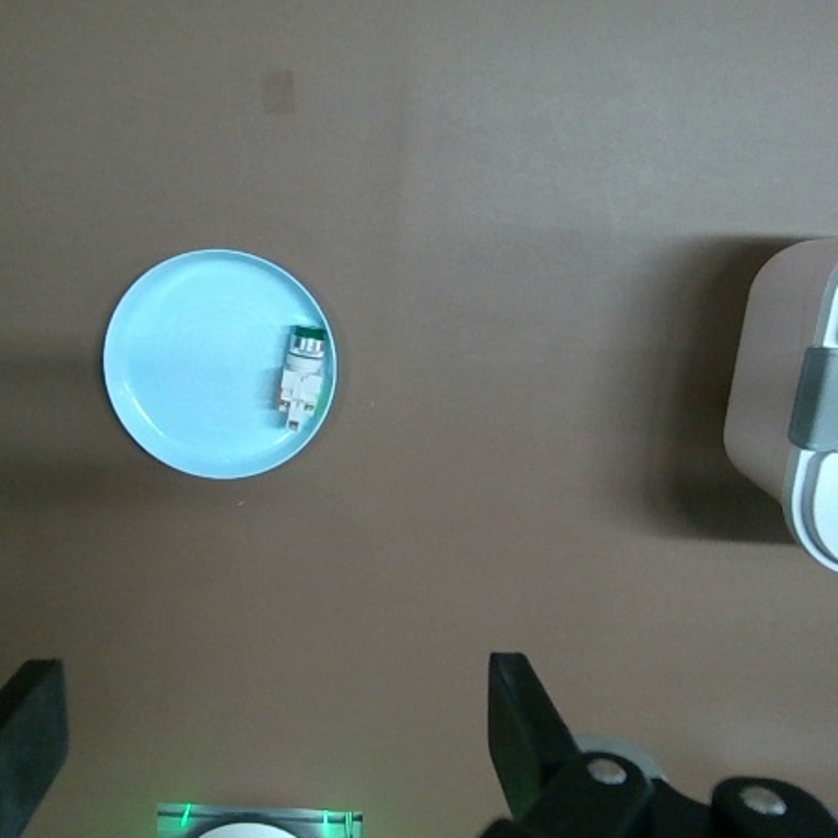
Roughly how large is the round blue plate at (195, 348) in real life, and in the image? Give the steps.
Physical size ≈ 18.5 cm
Edge pixels: (104, 364), (335, 364)
Apparent size = 335 - 104 = 231 px
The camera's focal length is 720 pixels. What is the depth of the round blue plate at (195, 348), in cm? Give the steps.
Depth = focal length × physical size / apparent size = 720 × 18.5 / 231 = 57.7 cm
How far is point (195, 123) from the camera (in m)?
0.543
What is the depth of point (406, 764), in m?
0.670
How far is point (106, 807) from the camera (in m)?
0.682
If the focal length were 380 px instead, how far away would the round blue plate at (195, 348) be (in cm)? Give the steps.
Depth = focal length × physical size / apparent size = 380 × 18.5 / 231 = 30.4 cm
